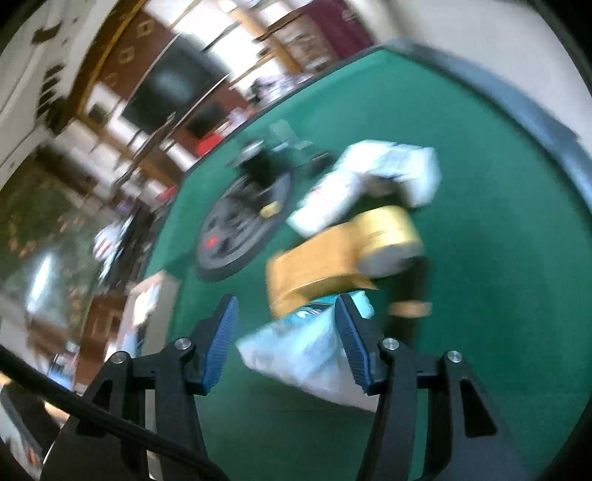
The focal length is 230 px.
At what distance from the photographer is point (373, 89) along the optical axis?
28.5cm

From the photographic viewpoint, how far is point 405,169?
13.8 cm

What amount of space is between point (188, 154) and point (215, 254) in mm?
2513

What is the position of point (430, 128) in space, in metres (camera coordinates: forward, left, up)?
(0.179, -0.152, 0.119)

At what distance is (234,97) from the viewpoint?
5.950 ft

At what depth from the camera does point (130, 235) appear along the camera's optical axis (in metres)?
1.532

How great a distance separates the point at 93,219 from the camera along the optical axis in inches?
92.59

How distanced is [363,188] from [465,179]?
0.091 meters

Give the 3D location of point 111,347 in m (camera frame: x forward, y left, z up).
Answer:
(1.756, 1.880, -1.133)

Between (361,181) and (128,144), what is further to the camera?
(128,144)

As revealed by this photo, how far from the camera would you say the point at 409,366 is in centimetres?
6.0

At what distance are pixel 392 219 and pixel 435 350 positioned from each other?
0.280 feet

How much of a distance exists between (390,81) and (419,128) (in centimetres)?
16.1

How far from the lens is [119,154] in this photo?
2.180 m

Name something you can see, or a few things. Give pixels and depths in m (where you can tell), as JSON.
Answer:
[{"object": "white bottle", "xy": [355, 188], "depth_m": 0.174}, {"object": "pale blue plastic packet", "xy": [303, 355]}, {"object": "yellow packet", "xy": [333, 258], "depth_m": 0.150}]

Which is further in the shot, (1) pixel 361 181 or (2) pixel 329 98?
(2) pixel 329 98

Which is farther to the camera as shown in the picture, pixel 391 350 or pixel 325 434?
pixel 325 434

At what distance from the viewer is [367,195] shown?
0.191 m
